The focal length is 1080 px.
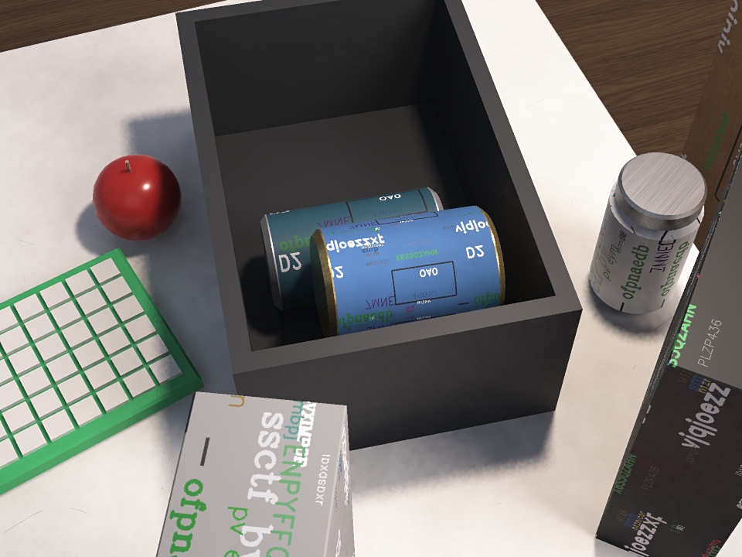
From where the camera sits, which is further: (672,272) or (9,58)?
(9,58)

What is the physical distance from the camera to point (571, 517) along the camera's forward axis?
0.667 meters

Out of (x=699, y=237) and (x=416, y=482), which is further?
(x=699, y=237)

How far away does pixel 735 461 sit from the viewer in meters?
0.528

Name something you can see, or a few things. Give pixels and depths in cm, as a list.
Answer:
- can (406, 269): 64.2 cm

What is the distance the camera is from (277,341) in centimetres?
74.0

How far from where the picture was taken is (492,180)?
2.356 ft

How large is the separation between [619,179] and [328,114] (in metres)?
0.266

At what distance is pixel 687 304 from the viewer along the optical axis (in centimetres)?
51.1

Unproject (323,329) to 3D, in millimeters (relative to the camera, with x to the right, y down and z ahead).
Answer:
(-30, 32, 682)

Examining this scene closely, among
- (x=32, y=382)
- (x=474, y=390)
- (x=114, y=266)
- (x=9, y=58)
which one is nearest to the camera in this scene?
(x=474, y=390)

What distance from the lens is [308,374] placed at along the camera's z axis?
23.90 inches

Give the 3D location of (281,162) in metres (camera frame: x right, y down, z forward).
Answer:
(-0.069, -0.089, 0.834)

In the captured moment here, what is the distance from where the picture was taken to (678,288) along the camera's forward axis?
76.6 centimetres

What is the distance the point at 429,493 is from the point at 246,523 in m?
0.312

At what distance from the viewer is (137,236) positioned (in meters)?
0.768

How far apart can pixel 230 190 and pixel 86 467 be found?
0.239 meters
